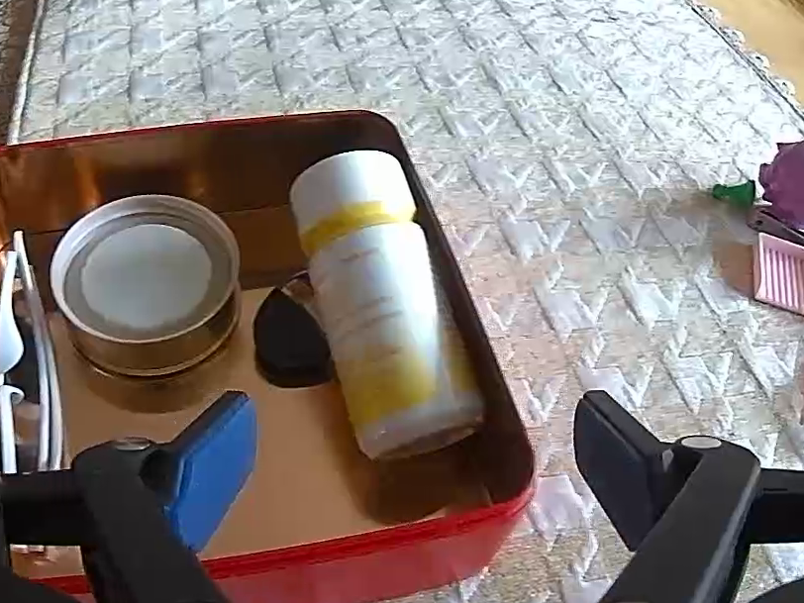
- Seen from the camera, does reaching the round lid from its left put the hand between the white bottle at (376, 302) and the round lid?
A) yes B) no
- B
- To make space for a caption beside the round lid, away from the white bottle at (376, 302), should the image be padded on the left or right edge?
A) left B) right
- A
